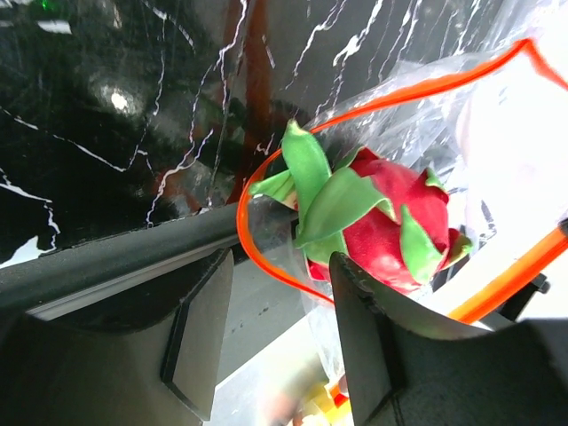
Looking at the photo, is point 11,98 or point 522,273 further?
point 522,273

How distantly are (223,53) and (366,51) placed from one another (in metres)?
0.103

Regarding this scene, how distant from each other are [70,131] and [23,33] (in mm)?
24

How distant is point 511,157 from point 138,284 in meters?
0.194

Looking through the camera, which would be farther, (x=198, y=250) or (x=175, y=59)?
(x=198, y=250)

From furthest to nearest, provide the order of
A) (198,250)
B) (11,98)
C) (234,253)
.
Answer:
(234,253)
(198,250)
(11,98)

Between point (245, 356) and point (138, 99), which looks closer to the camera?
point (138, 99)

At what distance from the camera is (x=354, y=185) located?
5.68 inches

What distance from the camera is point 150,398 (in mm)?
65

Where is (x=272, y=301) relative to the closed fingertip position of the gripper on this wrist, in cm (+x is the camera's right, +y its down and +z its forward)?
(-0.8, 4.4, 10.7)

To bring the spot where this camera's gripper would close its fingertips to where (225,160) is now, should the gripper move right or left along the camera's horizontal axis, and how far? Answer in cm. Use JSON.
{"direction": "left", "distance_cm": 2.3}

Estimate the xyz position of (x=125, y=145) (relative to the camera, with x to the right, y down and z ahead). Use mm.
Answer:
(-49, -22, 105)

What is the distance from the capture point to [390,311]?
0.081m

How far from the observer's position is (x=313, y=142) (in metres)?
0.147

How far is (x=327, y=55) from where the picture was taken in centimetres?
16.2

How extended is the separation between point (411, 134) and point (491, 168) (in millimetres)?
142

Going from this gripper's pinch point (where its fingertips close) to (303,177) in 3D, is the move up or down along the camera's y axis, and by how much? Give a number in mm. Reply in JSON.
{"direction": "up", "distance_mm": 36}

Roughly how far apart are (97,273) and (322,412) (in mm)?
488

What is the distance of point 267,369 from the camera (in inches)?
13.38

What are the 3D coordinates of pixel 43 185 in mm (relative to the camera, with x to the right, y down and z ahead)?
(-65, -8, 92)

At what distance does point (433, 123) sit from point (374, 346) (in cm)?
33.4

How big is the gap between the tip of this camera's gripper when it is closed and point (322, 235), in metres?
0.021

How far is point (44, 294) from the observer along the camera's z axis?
4.47 inches

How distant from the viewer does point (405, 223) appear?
6.45 inches

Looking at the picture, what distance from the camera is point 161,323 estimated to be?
0.226ft

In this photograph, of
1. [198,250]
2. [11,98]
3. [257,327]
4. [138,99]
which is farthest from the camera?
[257,327]

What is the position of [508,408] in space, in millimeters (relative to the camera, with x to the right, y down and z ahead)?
(23, 20, 36)
